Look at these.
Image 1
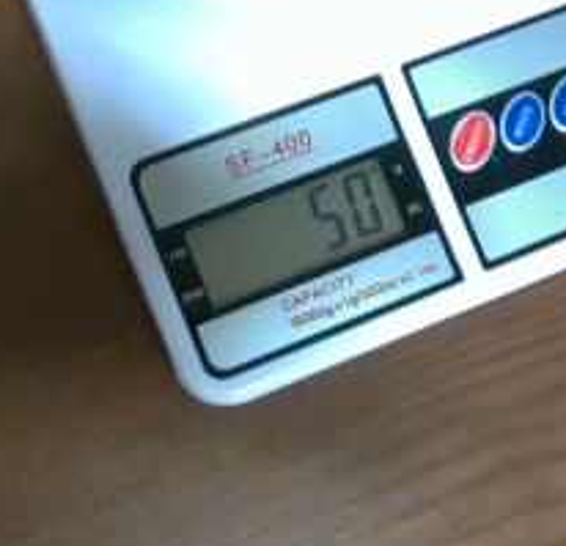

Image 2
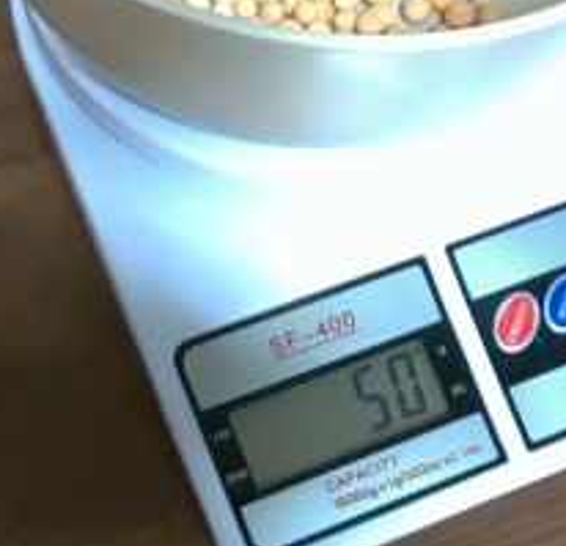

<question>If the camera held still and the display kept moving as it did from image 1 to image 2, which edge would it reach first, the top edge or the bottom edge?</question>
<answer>the bottom edge</answer>
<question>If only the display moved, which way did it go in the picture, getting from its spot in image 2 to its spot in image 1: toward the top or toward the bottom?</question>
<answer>toward the top</answer>
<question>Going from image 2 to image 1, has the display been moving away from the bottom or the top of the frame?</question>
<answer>the bottom</answer>
